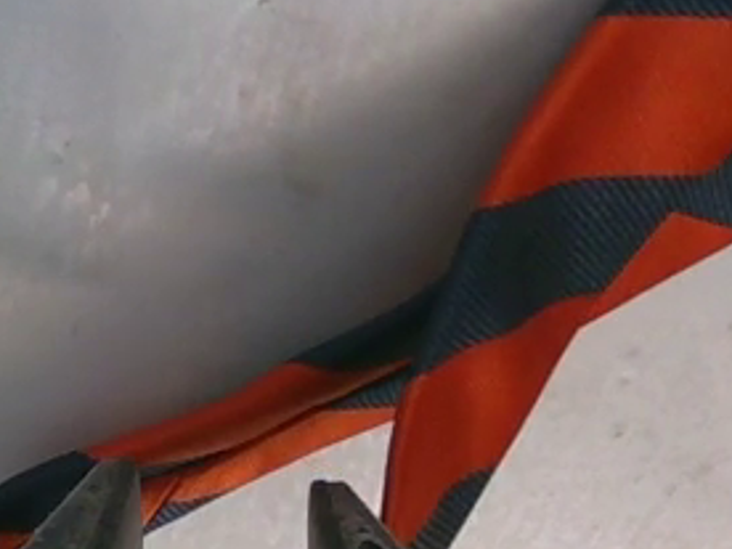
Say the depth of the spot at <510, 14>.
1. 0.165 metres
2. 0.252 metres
1. 0.165 metres
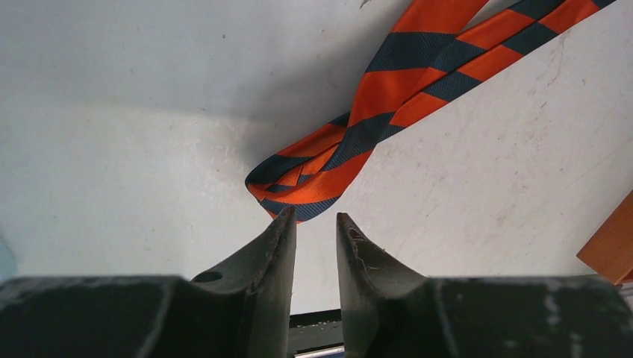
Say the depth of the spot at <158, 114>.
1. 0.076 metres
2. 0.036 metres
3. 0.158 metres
3. 0.158 metres
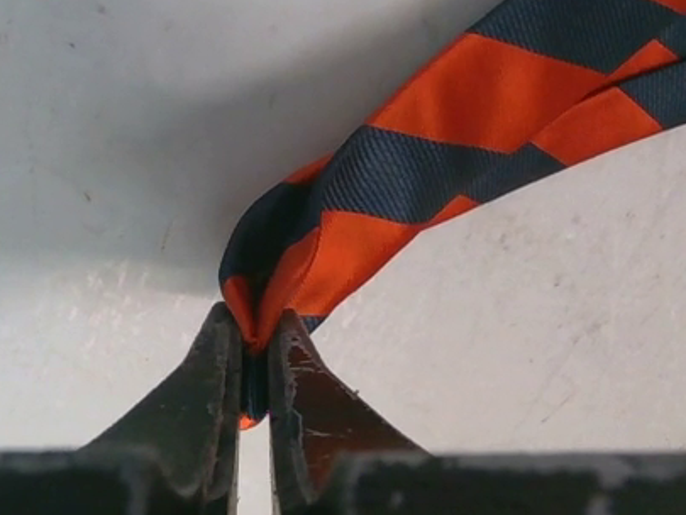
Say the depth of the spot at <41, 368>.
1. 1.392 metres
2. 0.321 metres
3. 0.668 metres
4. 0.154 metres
4. 0.154 metres
